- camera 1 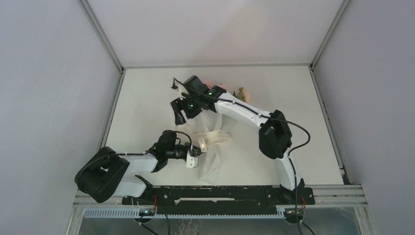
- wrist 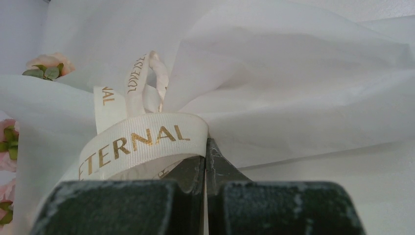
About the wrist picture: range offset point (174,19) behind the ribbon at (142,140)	6.9 inches
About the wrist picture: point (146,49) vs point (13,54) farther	point (13,54)
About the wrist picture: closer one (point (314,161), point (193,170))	point (193,170)
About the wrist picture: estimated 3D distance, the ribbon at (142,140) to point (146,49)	9.2 inches
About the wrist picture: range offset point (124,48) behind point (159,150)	9.2 inches
